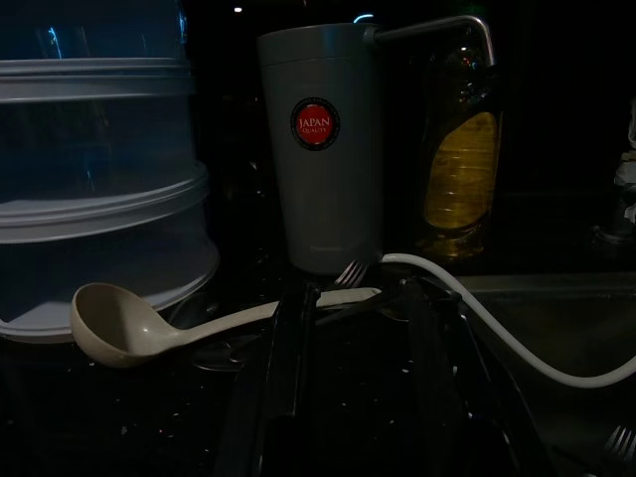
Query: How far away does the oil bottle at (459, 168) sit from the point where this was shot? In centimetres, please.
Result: About 45.7 centimetres from the camera.
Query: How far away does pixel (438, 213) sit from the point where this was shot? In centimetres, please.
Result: About 47.7 centimetres from the camera.
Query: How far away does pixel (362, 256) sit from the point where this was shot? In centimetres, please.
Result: About 43.1 centimetres from the camera.
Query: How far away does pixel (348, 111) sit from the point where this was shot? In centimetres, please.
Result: About 36.7 centimetres from the camera.
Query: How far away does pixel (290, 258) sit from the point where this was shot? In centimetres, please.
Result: About 45.8 centimetres from the camera.
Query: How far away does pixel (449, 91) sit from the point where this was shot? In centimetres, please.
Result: About 42.1 centimetres from the camera.
